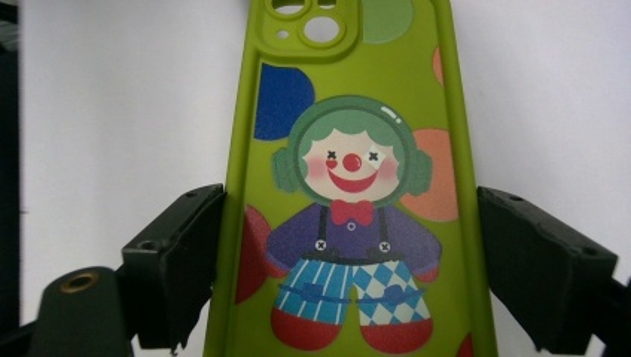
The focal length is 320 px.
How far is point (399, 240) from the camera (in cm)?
8.6
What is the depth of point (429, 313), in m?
0.081
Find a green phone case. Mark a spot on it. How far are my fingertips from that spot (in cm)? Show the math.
Where the fingertips would meet: at (341, 197), depth ≈ 11.2 cm
Green phone case: at (351, 278), depth ≈ 8.3 cm
Ahead = object depth - fingertip depth = 8.3 - 11.2 = -2.9 cm
Right of the fingertips ≈ 0.1 cm
Down from the fingertips ≈ 1.9 cm
Straight-line distance = sqrt(ahead^2 + right^2 + down^2) = sqrt((-2.9)^2 + 0.1^2 + 1.9^2) = 3.5 cm
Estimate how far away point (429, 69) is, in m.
0.099
